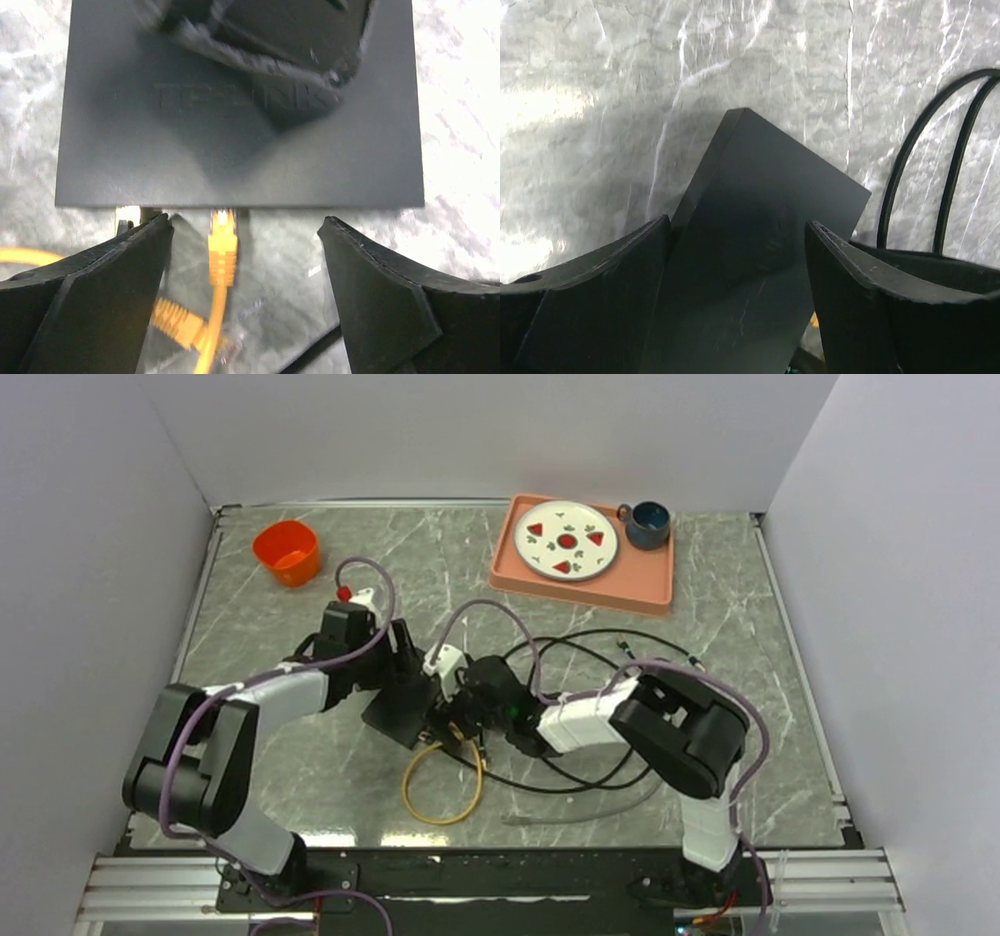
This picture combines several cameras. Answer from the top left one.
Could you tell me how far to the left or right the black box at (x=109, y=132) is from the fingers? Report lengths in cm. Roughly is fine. Left 6 cm
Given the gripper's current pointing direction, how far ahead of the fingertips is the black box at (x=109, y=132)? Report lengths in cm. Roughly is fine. Roughly 2 cm
